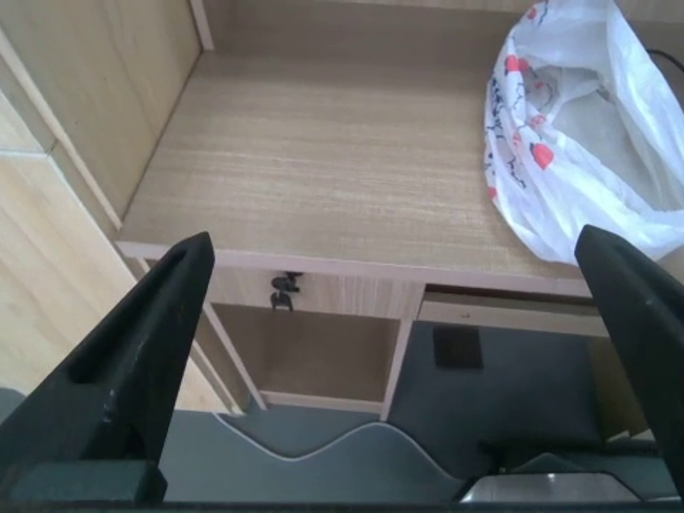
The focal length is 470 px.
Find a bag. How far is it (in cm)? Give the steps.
Position in the image: (597, 163)
Opposite edges: (491, 190), (673, 94)
Size in pixels = √((673 - 491)² + (190 - 94)²) = 206 px
Real size ≈ 21.1 cm
Depth = focal length × real size / size in pixels = 470 × 21.1 / 206 = 48.1 cm
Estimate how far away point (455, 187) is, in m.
0.51
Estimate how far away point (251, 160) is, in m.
0.52
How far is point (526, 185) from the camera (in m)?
0.45
